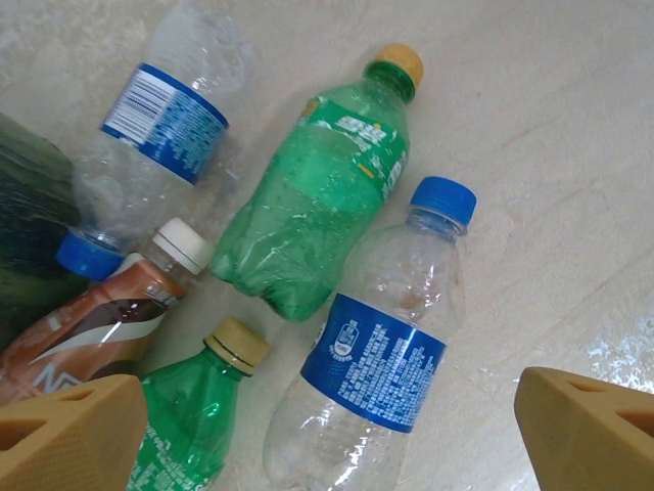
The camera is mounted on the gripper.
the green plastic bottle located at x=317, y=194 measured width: 0.057 m
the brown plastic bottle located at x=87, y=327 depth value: 0.192 m
